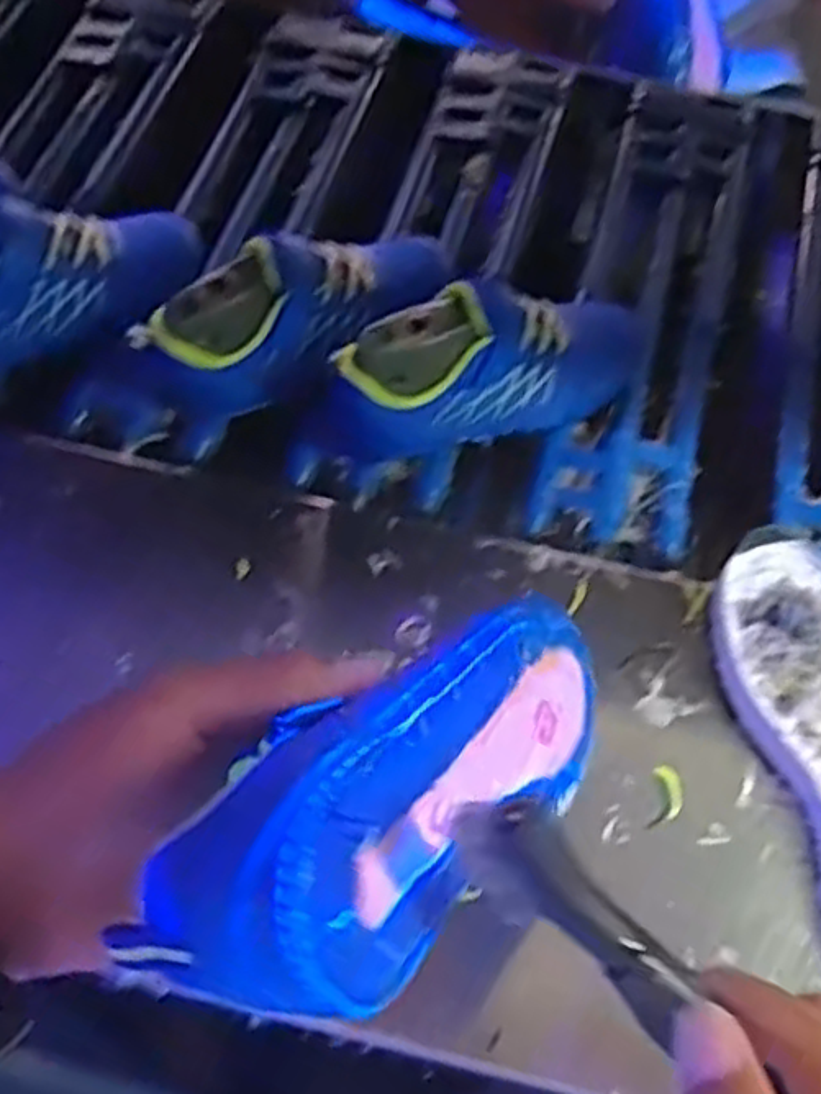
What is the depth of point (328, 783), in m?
0.266
